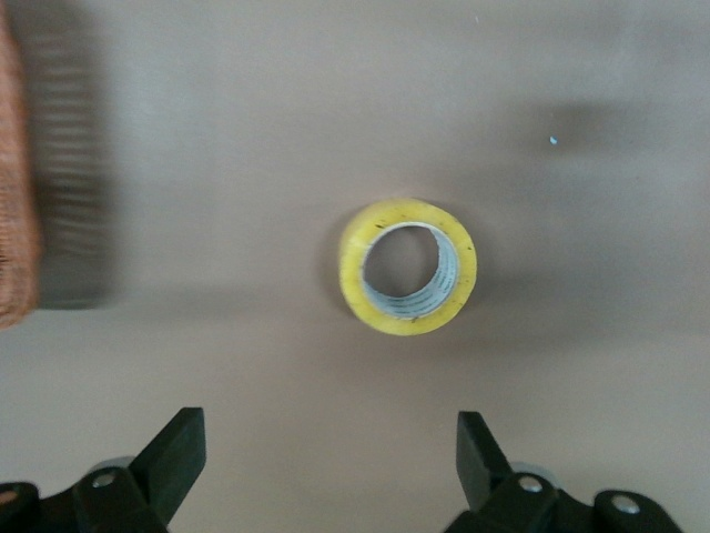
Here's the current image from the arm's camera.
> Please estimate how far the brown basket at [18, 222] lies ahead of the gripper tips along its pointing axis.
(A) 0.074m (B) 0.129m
(B) 0.129m
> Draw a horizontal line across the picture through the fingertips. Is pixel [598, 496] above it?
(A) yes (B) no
(B) no
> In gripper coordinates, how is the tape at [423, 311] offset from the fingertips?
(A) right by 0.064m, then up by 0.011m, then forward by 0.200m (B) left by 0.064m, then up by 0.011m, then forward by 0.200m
(A) right by 0.064m, then up by 0.011m, then forward by 0.200m
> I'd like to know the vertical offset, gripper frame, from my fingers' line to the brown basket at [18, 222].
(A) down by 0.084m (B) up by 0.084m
(B) up by 0.084m
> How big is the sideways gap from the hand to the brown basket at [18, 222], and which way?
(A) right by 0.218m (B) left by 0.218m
(B) left by 0.218m
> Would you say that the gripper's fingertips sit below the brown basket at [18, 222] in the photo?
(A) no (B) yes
(B) yes
